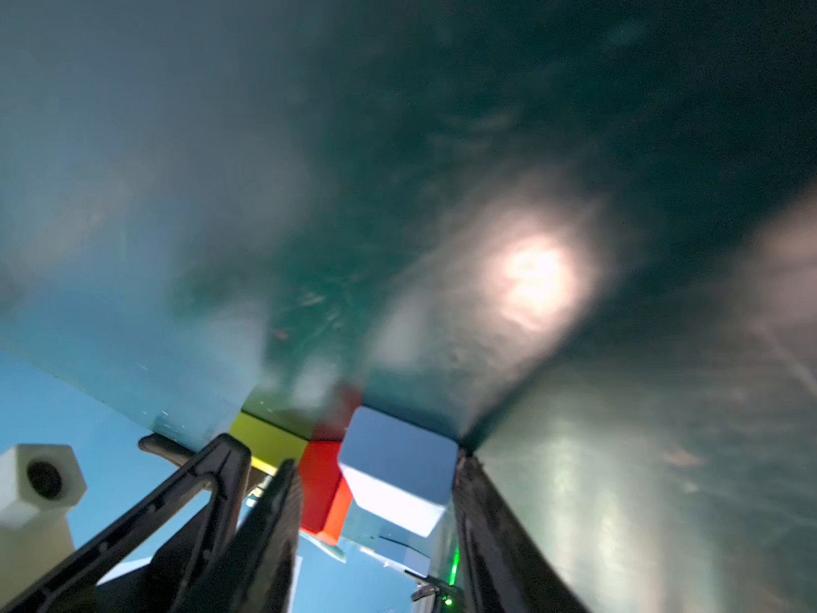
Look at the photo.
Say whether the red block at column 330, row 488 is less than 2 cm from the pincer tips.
no
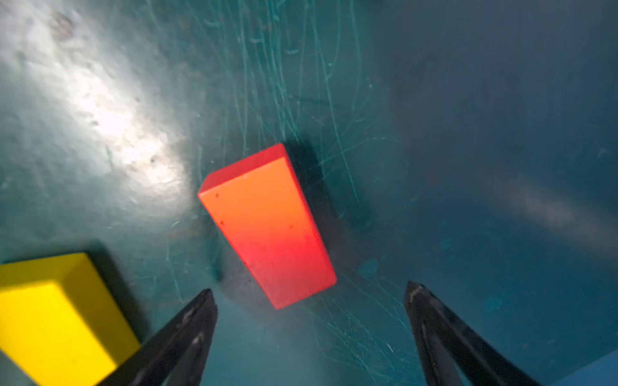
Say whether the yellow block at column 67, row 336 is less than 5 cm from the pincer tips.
no
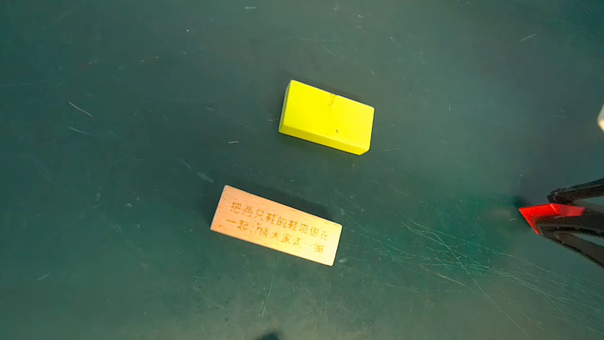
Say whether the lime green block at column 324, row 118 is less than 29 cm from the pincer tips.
yes
